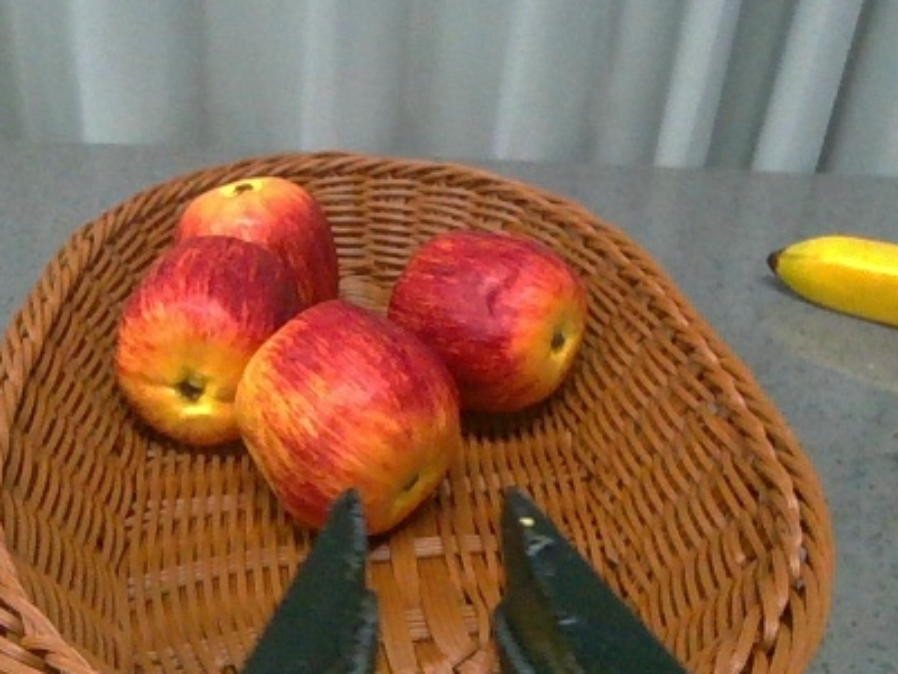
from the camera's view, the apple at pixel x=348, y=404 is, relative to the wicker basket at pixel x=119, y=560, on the right.
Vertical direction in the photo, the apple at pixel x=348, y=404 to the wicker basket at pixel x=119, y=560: down.
